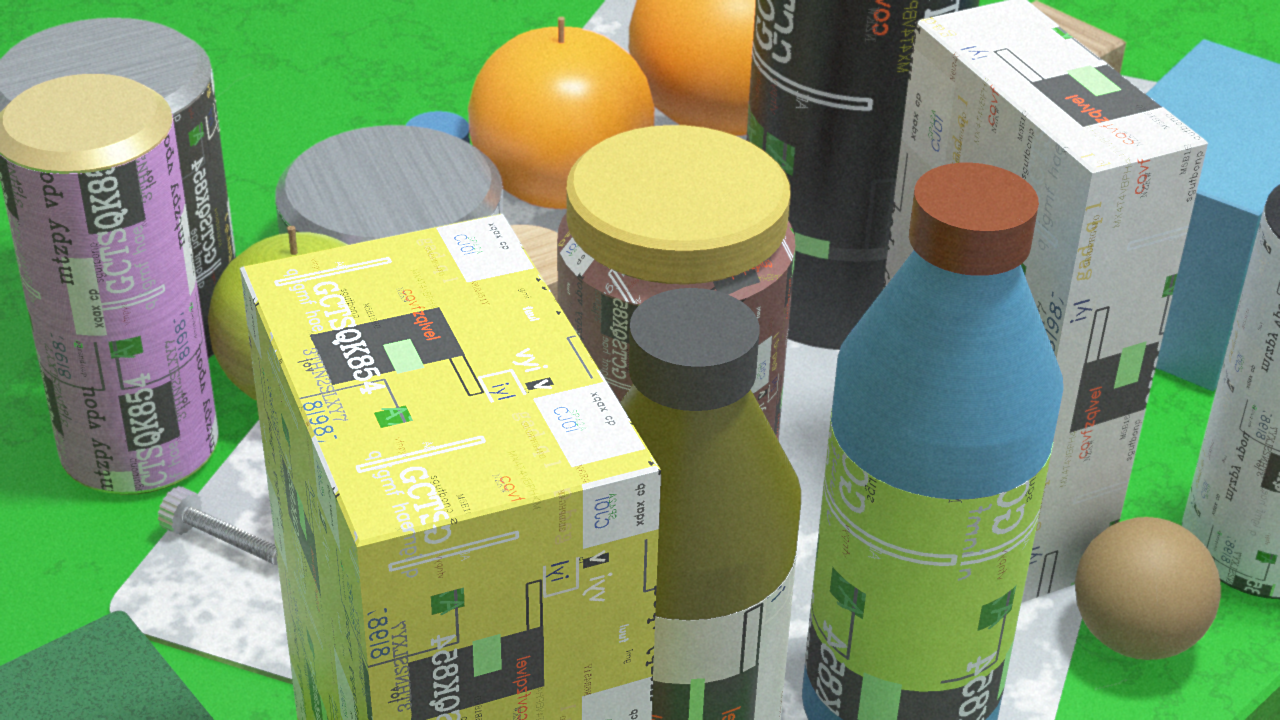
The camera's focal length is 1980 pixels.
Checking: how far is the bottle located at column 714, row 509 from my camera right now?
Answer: Approx. 46.3 cm.
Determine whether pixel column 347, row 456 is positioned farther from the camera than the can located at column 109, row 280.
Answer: No.
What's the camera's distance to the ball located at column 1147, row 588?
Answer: Approx. 57.8 cm.
